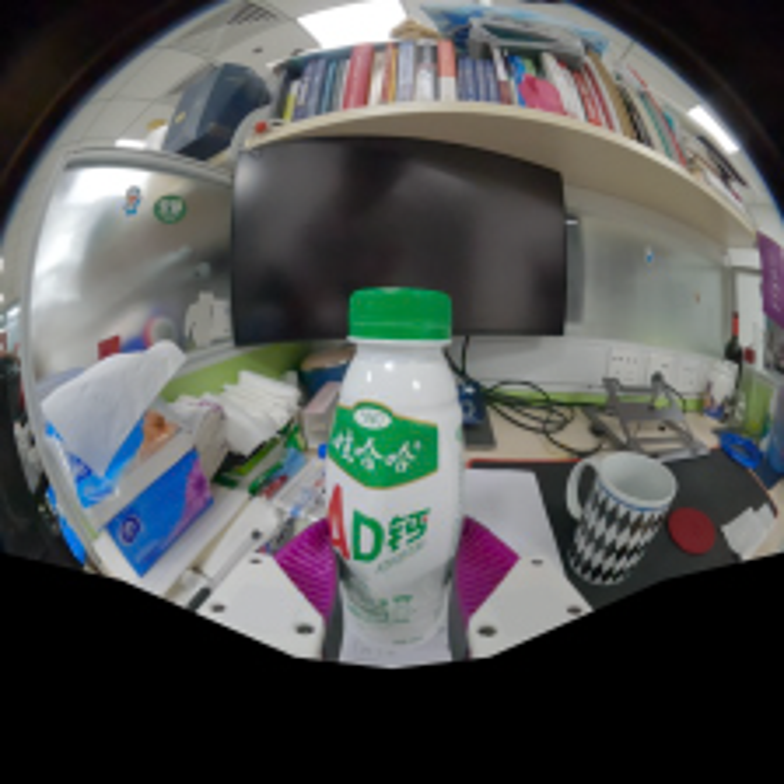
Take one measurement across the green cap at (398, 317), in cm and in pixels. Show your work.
True size ≈ 1.5 cm
Opposite edges: (398, 336), (400, 287)
Size in the image = sqrt((400 - 398)^2 + (336 - 287)^2) = 49 px
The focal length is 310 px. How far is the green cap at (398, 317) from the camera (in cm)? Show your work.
Distance from the camera = focal length * true size / size in the image = 310 * 1.5 / 49 = 9.5 cm
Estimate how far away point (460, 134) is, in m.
0.33
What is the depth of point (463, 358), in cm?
53.4
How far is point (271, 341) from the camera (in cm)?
43.0
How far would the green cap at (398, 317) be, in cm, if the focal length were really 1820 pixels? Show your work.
Distance from the camera = focal length * true size / size in the image = 1820 * 1.5 / 49 = 55.7 cm
